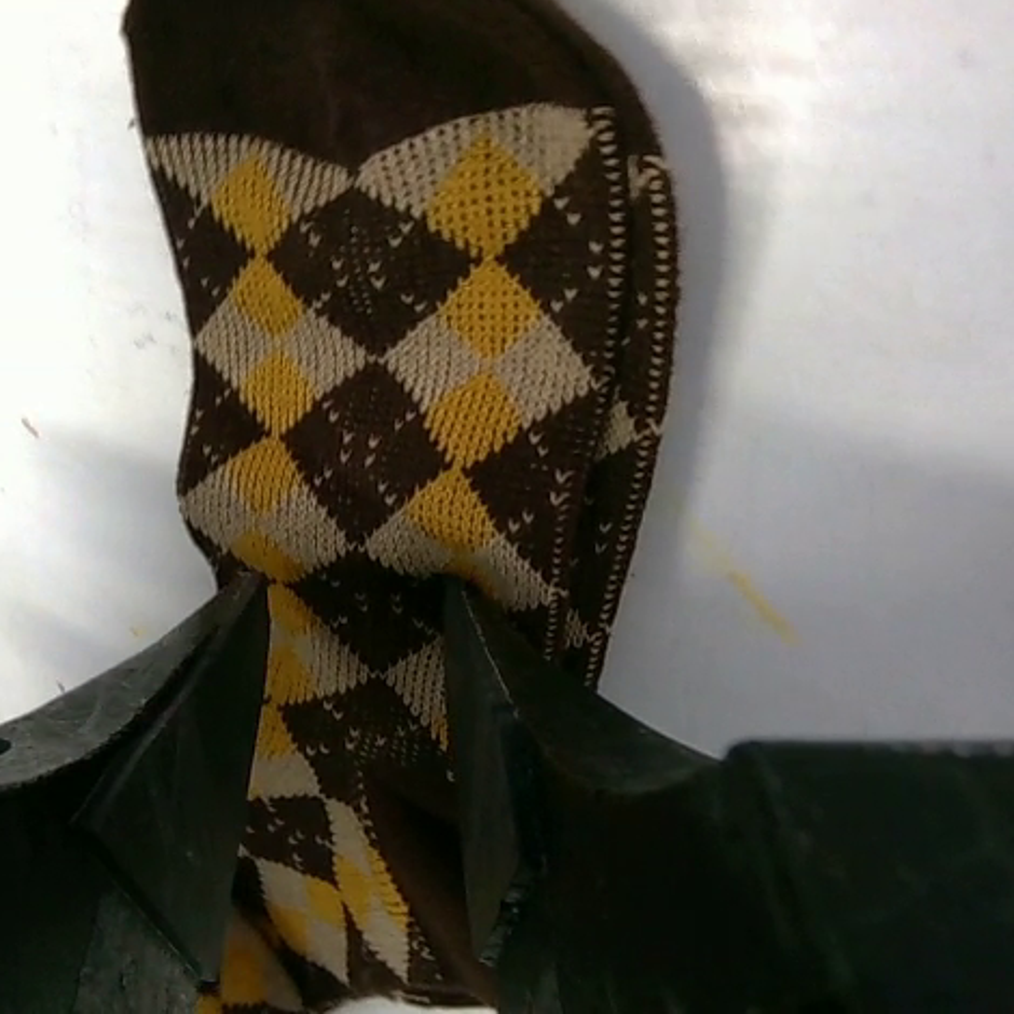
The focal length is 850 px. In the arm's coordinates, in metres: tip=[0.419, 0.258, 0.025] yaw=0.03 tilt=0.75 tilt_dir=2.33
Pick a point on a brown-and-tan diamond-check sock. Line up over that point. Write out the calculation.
Brown-and-tan diamond-check sock: at (413, 177)
Spot straight below the gripper: (354, 597)
Gap right in the image ~ 0.013 m
Gap up in the image ~ 0.069 m
Image right, in the arm's axes = (cos(yaw), sin(yaw)) = (cos(0.03), sin(0.03)) = (1.000, 0.030)
Image up, in the arm's axes = (-sin(yaw), cos(yaw)) = (-0.030, 1.000)
Move = gap right * image right + gap up * image up = 0.013 * (1.000, 0.030) + 0.069 * (-0.030, 1.000) = (0.011, 0.069) m
New position = tip + move = (0.419, 0.258) + (0.011, 0.069) = (0.430, 0.327) m
Length of the move = sqrt(0.011**2 + 0.069**2) = 0.070 m
Lined up before the move (within 0.02 m)? 0.070 >= 0.02, so no
